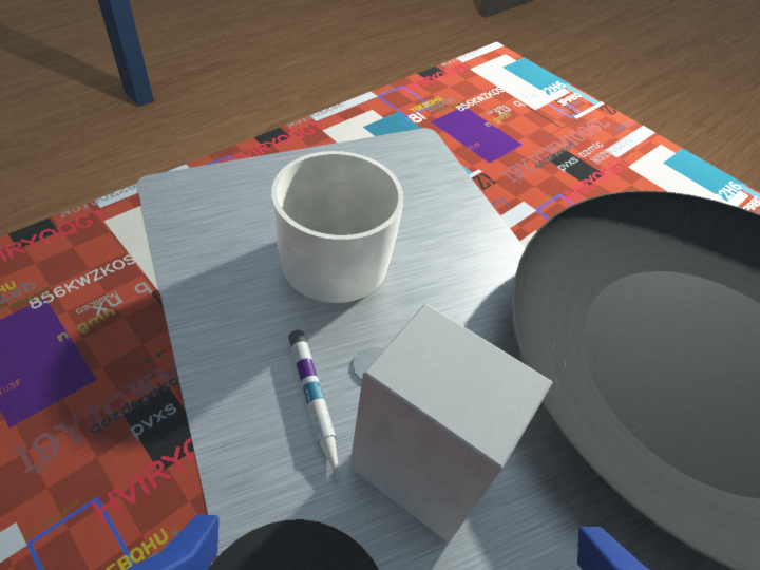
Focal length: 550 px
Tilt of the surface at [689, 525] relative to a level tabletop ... 24 deg
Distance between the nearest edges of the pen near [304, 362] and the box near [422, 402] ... 6 mm
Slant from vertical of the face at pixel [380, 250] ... 2 deg
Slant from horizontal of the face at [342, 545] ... 0 deg
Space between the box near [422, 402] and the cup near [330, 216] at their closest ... 77 mm
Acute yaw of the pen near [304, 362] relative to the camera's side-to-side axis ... 71 deg
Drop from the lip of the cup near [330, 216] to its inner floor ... 61 mm
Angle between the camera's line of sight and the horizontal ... 50 deg
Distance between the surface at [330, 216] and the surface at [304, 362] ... 124 mm
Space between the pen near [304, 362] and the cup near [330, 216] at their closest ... 30 mm
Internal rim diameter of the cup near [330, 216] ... 74 mm
